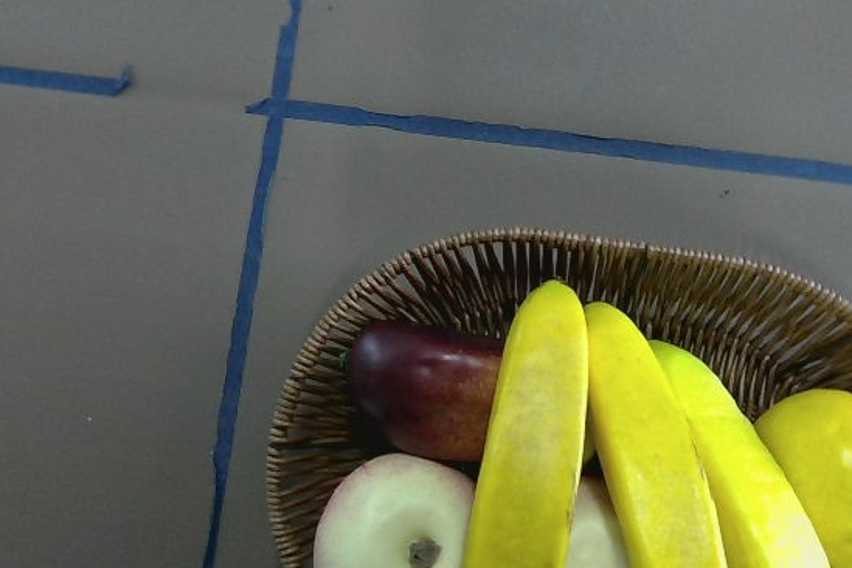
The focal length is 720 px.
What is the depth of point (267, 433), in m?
0.384
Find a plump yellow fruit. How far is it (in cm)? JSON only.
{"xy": [529, 471], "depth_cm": 27.0}
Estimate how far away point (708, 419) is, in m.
0.307
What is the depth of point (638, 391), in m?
0.299
